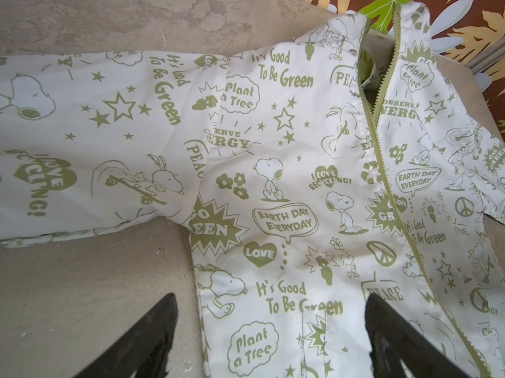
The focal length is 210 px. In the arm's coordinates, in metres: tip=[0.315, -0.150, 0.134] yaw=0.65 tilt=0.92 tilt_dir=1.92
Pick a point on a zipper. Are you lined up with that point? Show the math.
Zipper: at (371, 120)
Going straight down, the gripper lands at: (227, 294)
Gap right in the picture ≈ 0.164 m
Gap up in the picture ≈ 0.192 m
Picture right, in the arm's axes = (cos(yaw), sin(yaw)) = (cos(0.65), sin(0.65)) = (0.796, 0.605)
Picture up, in the arm's axes = (-sin(yaw), cos(yaw)) = (-0.605, 0.796)
Move = gap right × picture right + gap up × picture up = 0.164 × (0.796, 0.605) + 0.192 × (-0.605, 0.796) = (0.014, 0.252) m
Goal = tip + move = (0.315, -0.150) + (0.014, 0.252) = (0.329, 0.102) m
Distance to move = √(0.014² + 0.252²) = 0.252 m
Lined up (within 0.02 m)? 0.252 ≥ 0.02, so no
